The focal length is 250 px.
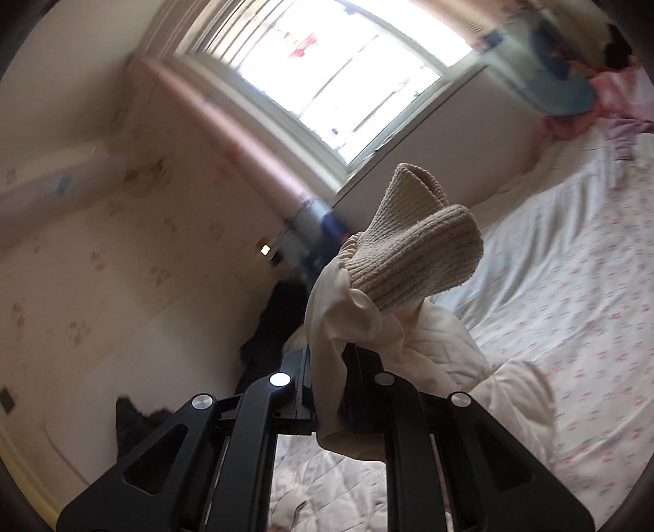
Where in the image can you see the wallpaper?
(82, 262)

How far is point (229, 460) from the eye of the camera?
4.2 centimetres

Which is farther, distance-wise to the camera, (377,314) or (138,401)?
(138,401)

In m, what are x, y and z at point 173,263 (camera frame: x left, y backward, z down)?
(0.807, -1.135, -0.017)

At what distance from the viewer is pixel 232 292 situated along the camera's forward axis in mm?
1308

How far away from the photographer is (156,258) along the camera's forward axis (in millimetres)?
1075

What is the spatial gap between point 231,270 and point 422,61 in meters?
1.384

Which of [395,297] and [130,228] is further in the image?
[130,228]

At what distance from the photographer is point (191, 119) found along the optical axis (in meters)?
0.833

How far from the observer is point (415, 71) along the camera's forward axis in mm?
744

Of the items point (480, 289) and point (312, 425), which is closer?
point (312, 425)

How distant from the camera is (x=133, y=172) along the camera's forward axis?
1.128m

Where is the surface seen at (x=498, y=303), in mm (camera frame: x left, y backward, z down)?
(-370, -446, 79)

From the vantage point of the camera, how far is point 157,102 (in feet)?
2.727

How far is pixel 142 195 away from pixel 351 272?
1613 millimetres

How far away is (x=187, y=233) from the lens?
50.98 inches

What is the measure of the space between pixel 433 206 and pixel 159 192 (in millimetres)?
1671

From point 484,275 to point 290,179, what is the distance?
0.741 m
